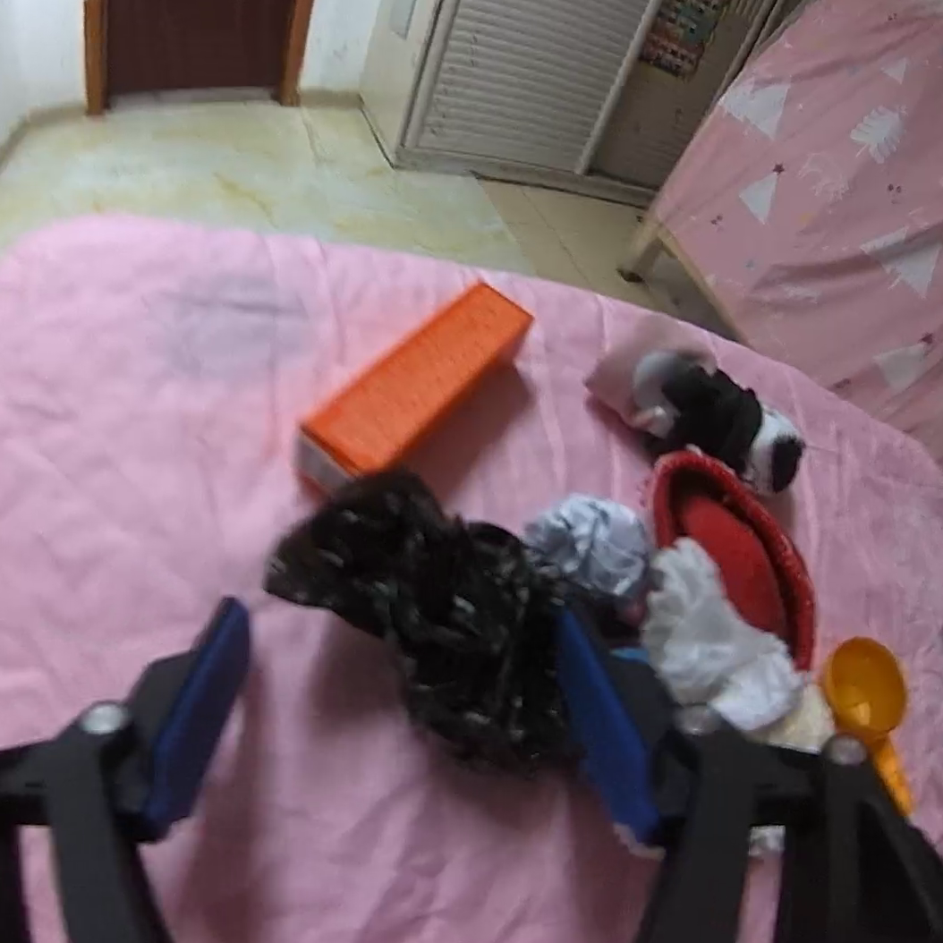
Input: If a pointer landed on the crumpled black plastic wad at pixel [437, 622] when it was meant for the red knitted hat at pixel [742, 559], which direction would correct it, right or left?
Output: right
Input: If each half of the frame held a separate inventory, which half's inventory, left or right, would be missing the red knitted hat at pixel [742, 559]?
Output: left
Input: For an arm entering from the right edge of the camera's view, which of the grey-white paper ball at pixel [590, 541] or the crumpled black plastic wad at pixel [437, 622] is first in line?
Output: the grey-white paper ball
